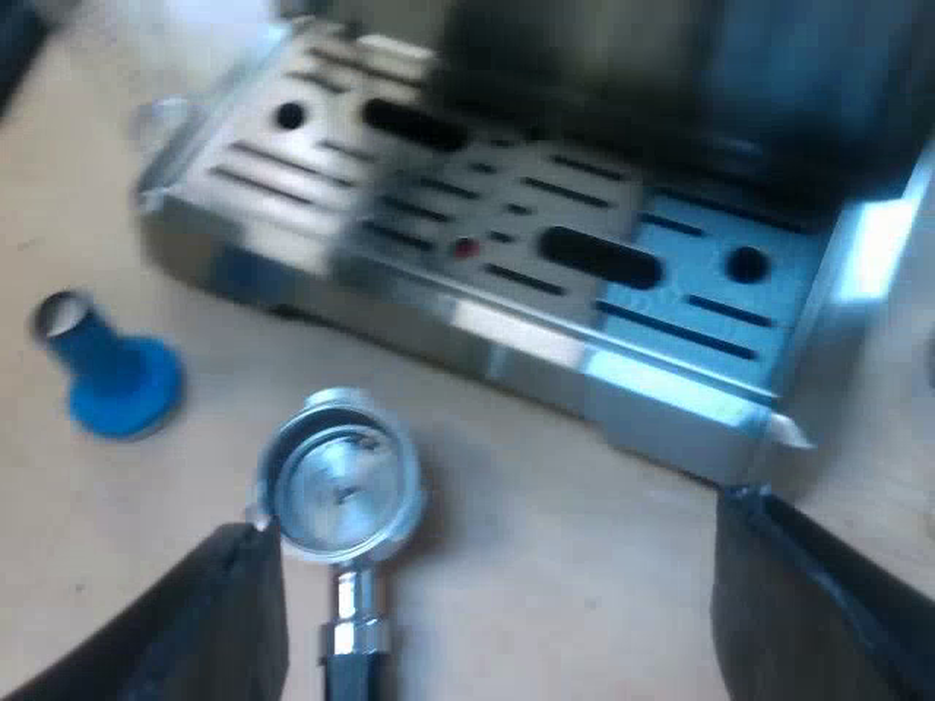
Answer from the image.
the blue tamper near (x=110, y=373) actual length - 7.2 centimeters
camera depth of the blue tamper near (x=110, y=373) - 39.7 centimeters
